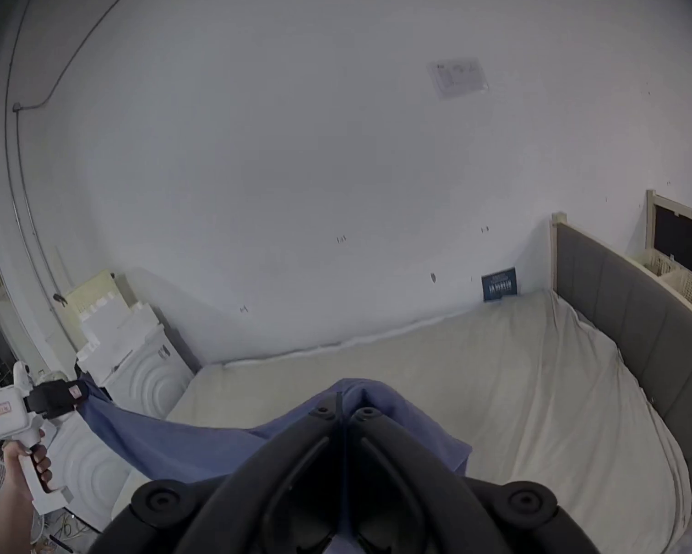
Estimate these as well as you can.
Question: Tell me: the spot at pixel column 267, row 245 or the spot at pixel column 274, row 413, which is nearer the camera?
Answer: The spot at pixel column 274, row 413 sits closer.

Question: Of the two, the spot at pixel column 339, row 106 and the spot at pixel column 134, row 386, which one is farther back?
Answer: That's the spot at pixel column 134, row 386.

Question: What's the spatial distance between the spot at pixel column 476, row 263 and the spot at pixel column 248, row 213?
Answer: I'd say 41.4 in.

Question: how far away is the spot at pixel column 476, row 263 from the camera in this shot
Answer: Depth: 42.0 in.

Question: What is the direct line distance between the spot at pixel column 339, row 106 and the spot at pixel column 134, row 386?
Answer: Looks like 66.3 in.

